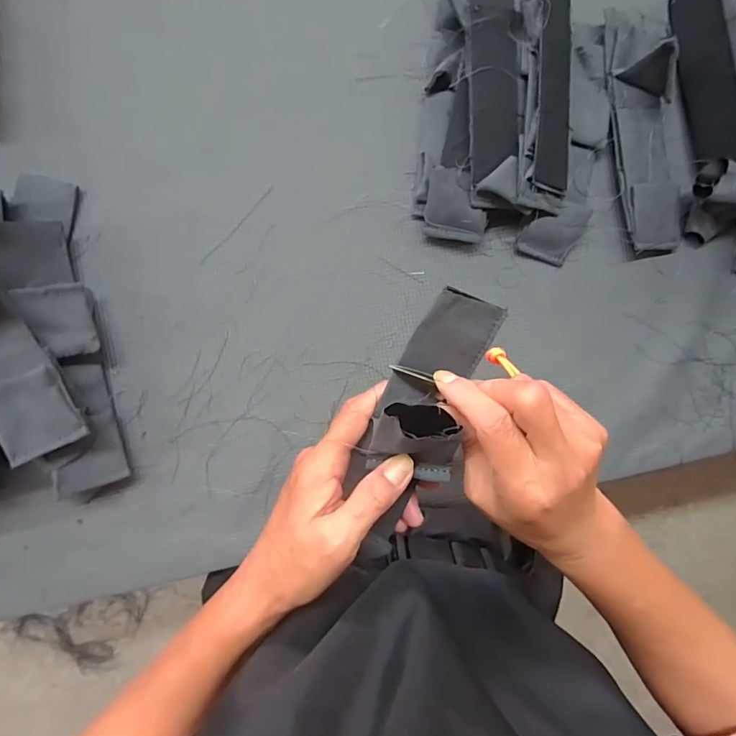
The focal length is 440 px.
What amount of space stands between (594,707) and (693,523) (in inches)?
52.58

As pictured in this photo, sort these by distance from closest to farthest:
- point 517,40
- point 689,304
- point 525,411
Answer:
point 525,411 → point 517,40 → point 689,304

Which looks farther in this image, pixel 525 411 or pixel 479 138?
pixel 479 138

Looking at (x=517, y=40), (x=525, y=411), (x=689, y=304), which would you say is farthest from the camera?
(x=689, y=304)

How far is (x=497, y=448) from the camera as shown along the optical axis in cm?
20.0

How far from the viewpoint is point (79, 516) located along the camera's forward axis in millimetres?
360

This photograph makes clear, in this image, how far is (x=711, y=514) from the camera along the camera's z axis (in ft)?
3.954

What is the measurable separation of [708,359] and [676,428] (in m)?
0.069

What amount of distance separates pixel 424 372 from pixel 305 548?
10.5cm

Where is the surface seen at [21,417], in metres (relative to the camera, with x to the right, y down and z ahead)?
(-0.222, 0.030, 0.295)

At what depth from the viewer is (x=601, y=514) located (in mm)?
248

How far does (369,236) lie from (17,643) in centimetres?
157.8

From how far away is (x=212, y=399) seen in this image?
358 millimetres

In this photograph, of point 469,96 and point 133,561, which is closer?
point 469,96

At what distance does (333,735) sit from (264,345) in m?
0.248

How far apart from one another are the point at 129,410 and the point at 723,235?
520 millimetres

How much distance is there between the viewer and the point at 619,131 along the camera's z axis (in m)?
0.343

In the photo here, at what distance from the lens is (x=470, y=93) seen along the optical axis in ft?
1.036

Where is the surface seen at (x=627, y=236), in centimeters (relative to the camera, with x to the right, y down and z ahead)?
(22.2, -11.4, 35.6)

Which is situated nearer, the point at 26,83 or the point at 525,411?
the point at 525,411

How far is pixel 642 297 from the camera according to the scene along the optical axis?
366mm

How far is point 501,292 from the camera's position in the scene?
0.358 meters

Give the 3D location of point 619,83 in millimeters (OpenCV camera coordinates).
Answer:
(208, -236, 335)
